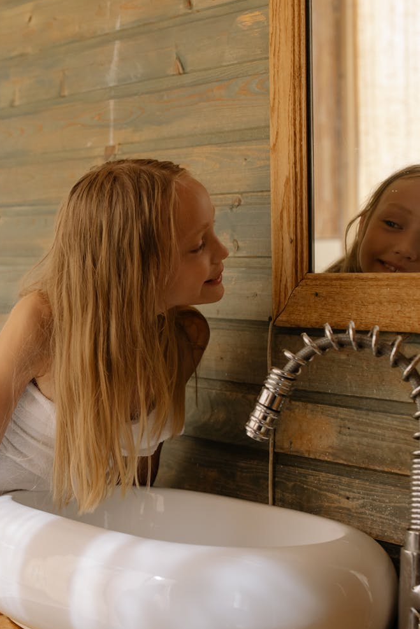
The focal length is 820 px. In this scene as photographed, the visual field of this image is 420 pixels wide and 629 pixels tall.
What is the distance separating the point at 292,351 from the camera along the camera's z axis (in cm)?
140

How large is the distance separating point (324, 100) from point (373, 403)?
0.49 meters

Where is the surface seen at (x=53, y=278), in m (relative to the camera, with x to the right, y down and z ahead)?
(-0.26, -0.06, 1.34)

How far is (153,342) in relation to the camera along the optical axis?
1325 millimetres

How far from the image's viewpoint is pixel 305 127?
134 centimetres

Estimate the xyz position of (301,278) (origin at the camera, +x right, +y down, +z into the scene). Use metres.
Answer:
(0.15, -0.06, 1.35)

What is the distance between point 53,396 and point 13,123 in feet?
2.91

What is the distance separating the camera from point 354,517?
130cm

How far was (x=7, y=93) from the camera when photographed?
1.98 meters

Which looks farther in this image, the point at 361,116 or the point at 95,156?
the point at 95,156

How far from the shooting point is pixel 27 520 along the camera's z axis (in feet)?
3.71

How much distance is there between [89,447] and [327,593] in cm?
46

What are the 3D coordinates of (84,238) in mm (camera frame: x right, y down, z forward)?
(-201, -122, 1305)

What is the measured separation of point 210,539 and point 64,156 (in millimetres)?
933

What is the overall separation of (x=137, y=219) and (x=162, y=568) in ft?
1.81

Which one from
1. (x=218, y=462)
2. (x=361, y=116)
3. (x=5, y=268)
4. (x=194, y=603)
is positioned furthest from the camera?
(x=5, y=268)

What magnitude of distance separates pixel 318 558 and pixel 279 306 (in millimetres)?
505

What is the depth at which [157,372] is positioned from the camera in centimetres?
133

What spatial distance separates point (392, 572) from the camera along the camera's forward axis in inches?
42.5

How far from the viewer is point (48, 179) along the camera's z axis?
1867mm

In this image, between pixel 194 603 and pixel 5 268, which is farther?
pixel 5 268

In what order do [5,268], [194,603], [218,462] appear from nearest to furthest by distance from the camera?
1. [194,603]
2. [218,462]
3. [5,268]

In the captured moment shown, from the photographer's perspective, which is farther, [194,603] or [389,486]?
[389,486]
